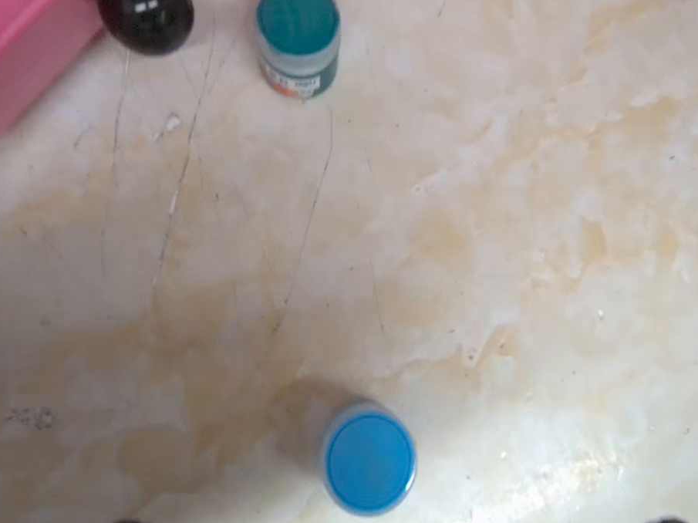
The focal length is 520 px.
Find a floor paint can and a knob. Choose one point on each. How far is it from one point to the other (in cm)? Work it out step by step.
Floor paint can: at (370, 461), depth ~ 17.6 cm
Knob: at (146, 7), depth ~ 17.3 cm
Offset in the image plane ~ 16.1 cm
Depth offset = 17.6 - 17.3 = 0.3 cm
Total distance = sqrt(offset in the image plane**2 + depth offset**2) = sqrt(16.1**2 + 0.3**2) = 16.1 cm
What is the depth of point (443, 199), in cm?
23.2
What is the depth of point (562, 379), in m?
0.227
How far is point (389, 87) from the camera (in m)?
0.236
